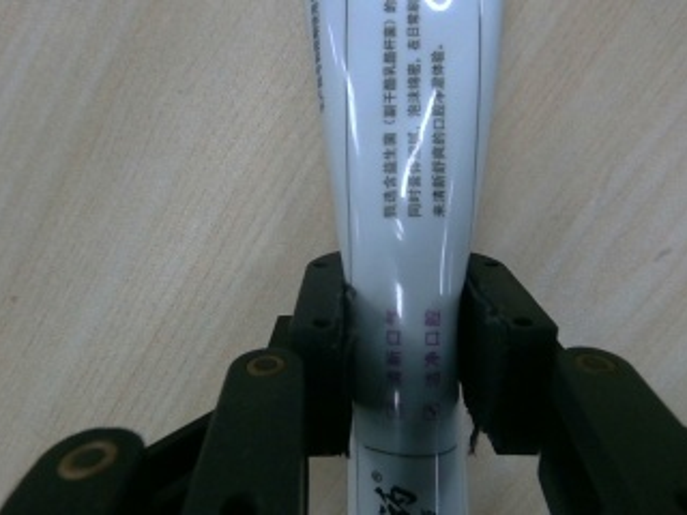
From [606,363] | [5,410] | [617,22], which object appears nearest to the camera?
[606,363]

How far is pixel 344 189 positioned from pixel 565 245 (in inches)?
2.47

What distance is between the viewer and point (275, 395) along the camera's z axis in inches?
2.46

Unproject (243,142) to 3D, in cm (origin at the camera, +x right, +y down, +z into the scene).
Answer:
(-2.3, -2.7, 11.1)

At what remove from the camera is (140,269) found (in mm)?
117

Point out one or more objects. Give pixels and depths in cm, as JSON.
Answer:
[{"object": "tube", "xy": [404, 140], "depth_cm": 7.5}]

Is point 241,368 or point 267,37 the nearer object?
point 241,368

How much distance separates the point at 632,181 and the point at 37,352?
153 millimetres

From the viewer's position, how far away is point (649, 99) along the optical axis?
104 mm

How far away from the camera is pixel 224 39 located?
0.353 ft

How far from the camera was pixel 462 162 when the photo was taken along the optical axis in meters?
0.075

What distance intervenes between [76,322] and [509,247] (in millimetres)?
109

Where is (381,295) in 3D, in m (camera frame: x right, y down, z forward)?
(0.006, 0.006, 0.076)

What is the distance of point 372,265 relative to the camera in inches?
3.01

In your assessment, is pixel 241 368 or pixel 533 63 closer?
pixel 241 368

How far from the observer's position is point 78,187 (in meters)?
0.114

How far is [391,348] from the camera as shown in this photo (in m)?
0.076

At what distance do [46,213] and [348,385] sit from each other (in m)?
0.089
